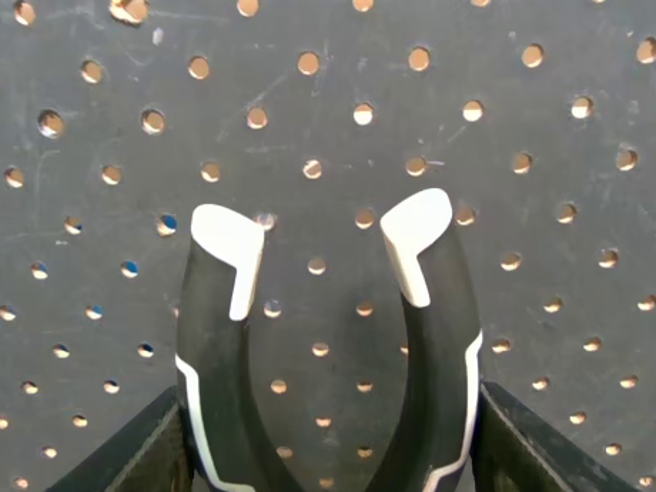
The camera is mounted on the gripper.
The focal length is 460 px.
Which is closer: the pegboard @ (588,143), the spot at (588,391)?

pegboard @ (588,143)

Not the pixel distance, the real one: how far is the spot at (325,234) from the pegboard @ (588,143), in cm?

6.7

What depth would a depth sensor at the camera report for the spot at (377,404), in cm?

14.0

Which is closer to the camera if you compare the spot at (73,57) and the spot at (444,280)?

spot at (444,280)

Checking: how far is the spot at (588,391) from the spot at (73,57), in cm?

16.5

